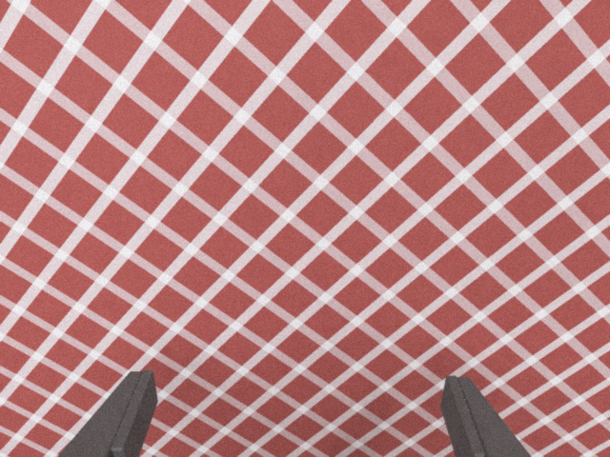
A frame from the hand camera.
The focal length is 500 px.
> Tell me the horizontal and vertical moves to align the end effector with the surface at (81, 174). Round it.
0.05 meters to the left, 0.05 meters up
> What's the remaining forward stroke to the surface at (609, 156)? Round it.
around 0.02 meters
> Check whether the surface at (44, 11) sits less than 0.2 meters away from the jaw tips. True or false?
true
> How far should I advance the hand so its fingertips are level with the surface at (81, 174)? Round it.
around 0.02 meters
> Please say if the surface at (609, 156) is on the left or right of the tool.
right
